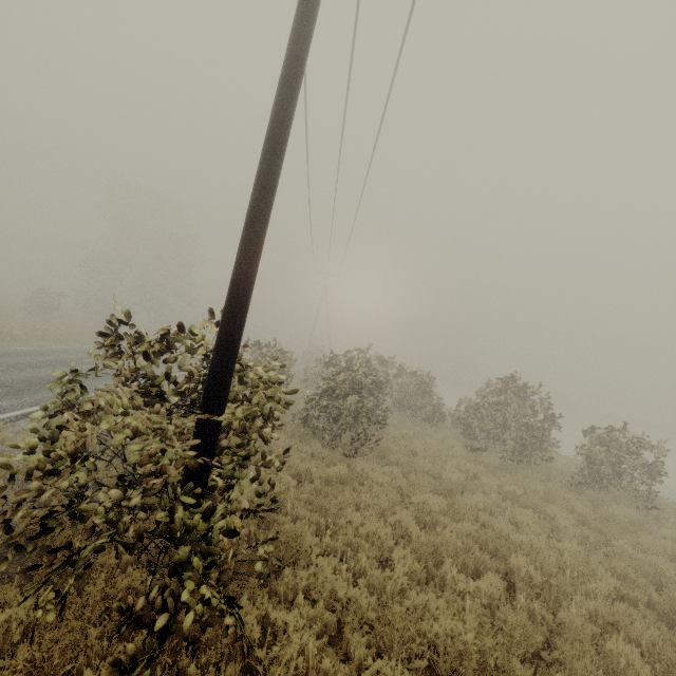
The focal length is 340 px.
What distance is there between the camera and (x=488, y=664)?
13.3ft

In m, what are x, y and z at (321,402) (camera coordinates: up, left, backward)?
(-2.08, 0.52, -10.82)

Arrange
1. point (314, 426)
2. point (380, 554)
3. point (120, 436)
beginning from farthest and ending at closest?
1. point (314, 426)
2. point (380, 554)
3. point (120, 436)

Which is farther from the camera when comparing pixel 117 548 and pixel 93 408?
pixel 117 548

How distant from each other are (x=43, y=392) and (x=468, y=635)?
12703 mm

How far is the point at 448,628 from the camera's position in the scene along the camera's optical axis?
161 inches

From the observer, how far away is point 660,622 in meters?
5.50

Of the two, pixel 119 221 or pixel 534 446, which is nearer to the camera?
pixel 534 446

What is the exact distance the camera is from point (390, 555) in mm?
5922

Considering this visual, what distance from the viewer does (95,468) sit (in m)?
3.85

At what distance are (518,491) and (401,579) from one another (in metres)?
6.72

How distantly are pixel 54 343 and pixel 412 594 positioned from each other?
79.2 feet

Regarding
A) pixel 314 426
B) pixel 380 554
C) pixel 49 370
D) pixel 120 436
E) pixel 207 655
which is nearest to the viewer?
pixel 120 436

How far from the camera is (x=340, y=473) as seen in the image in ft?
28.6

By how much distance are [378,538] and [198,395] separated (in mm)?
4372

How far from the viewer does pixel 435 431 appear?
52.5 feet

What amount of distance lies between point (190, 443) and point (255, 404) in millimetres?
1008

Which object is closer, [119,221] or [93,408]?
[93,408]

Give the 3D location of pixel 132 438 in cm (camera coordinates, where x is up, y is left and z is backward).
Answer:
(-94, 191, -314)
